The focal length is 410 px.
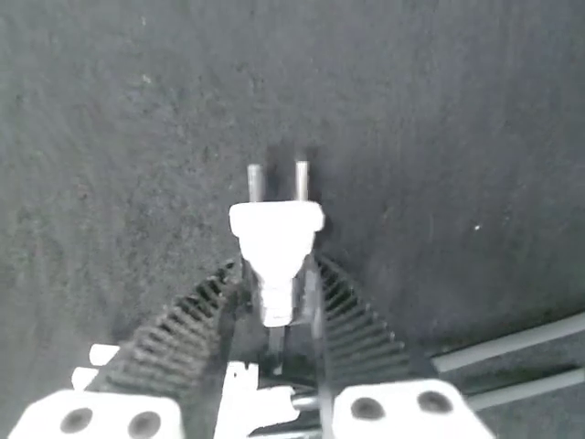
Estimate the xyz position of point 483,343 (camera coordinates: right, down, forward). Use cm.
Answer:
(6.1, 4.1, 13.1)

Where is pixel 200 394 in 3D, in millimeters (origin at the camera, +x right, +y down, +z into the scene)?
(-17, 36, 83)

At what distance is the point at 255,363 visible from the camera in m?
0.139

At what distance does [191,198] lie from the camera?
12.2 cm

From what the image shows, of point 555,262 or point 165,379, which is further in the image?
point 555,262

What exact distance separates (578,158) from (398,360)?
0.075 meters

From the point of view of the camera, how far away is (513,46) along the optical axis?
0.339 feet

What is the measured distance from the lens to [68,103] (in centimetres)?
11.5

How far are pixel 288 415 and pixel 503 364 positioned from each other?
72 mm

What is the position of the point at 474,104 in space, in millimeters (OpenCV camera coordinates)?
(49, -28, 108)

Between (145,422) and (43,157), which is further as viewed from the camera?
(43,157)

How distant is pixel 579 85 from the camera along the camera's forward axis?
10.5cm

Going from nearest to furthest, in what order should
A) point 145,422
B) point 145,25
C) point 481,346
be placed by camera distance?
point 145,422
point 145,25
point 481,346

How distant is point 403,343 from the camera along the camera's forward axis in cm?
9.3

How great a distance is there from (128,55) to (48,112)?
29mm

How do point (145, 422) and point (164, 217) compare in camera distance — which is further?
point (164, 217)

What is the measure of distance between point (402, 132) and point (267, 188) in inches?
1.59

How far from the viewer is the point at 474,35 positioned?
0.338 feet

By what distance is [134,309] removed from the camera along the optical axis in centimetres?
13.6

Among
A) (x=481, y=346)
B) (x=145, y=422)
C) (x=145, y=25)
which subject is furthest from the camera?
(x=481, y=346)

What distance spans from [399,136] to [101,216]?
90mm

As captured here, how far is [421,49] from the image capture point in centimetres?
10.5

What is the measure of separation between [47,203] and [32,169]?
0.011 m
